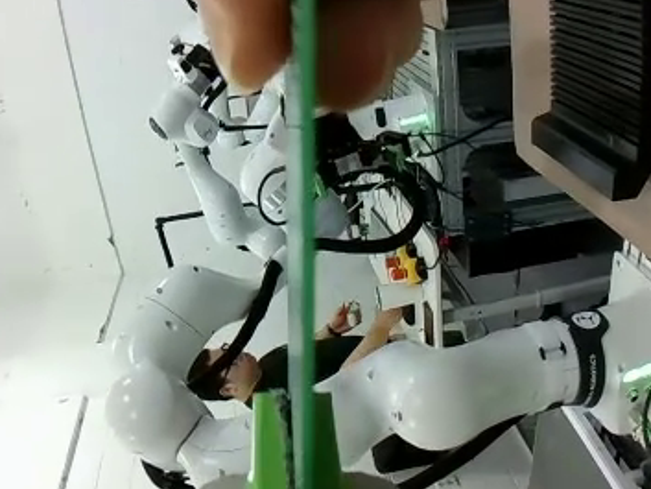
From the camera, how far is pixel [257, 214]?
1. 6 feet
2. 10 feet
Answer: 1.
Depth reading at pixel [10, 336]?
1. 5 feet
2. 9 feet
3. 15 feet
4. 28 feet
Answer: 3.
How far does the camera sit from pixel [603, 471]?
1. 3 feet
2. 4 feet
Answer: 1.
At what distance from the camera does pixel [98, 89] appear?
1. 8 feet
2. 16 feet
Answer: 2.
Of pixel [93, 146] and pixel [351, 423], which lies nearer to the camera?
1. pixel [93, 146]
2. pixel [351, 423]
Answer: 2.
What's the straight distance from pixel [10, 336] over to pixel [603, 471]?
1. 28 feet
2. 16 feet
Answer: 2.
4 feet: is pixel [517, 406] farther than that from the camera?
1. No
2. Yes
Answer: 1.
